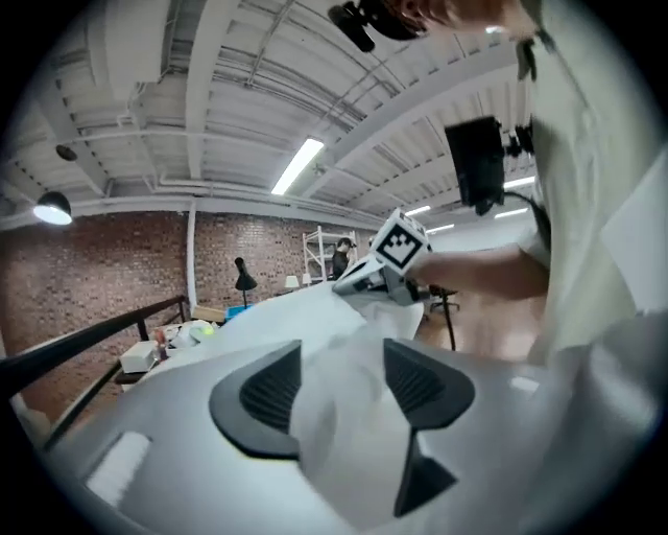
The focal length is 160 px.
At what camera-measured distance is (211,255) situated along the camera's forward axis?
7.335 ft

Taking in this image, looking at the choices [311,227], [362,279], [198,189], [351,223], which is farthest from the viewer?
[351,223]

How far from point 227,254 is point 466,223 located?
293.97 inches

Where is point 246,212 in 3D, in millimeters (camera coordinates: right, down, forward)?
(-1709, -991, 2651)

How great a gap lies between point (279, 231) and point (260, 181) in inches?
41.35

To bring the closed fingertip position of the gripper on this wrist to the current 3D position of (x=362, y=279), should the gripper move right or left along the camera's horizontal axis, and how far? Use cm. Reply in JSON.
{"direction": "right", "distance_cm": 3.4}

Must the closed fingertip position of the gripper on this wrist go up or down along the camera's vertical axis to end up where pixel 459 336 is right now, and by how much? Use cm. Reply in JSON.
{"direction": "down", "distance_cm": 96.9}

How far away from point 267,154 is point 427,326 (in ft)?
12.47

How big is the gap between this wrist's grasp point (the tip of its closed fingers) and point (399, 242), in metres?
0.15

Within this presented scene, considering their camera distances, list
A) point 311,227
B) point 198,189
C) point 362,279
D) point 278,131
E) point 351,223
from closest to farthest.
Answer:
point 362,279 → point 278,131 → point 198,189 → point 311,227 → point 351,223

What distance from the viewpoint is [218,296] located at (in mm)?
2243

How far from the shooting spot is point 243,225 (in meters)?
2.63

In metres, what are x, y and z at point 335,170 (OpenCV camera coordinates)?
(-0.036, -1.405, 2.145)

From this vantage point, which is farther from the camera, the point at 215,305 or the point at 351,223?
the point at 351,223

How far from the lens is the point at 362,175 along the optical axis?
2.95 m

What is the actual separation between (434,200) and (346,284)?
4.97 meters

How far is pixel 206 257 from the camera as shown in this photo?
85.71 inches

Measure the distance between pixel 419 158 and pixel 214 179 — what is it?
3.74m

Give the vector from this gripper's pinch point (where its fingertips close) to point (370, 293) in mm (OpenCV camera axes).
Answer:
(48, -5, 163)

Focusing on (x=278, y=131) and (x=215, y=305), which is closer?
(x=278, y=131)

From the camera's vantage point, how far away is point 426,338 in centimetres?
203.2

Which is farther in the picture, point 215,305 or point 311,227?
point 311,227

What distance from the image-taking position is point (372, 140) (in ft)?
5.29

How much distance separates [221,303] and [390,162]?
12.785 feet

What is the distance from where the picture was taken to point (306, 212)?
11.472 ft

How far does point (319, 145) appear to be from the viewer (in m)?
1.35

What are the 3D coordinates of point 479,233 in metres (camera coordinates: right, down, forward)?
(5.300, -1.194, 4.700)
